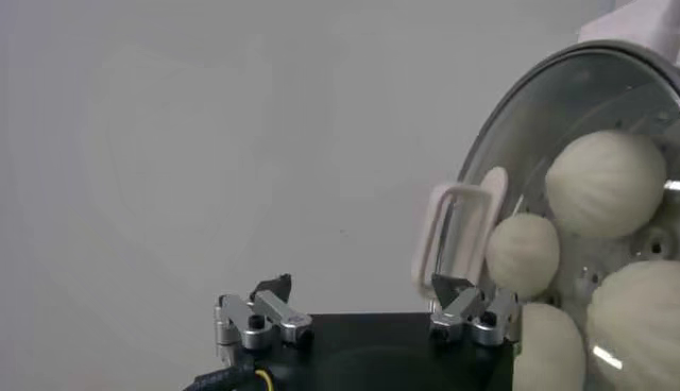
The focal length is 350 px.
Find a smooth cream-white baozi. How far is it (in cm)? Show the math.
Location: (523, 248)
Edge pixels: (522, 214), (522, 298)
Apparent span = 298 - 214 = 84 px
Actual span: about 7.6 cm
Depth = focal length * actual span / apparent span = 350 * 7.6 / 84 = 31.7 cm
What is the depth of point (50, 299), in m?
0.568
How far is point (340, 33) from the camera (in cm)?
52.2
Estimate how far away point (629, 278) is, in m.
0.185
